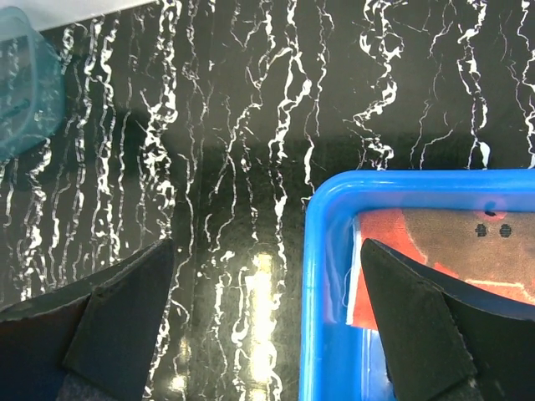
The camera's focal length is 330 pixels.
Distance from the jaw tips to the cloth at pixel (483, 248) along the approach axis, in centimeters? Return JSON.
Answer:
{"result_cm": 8}
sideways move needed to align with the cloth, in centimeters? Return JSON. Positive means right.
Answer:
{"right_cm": 20}
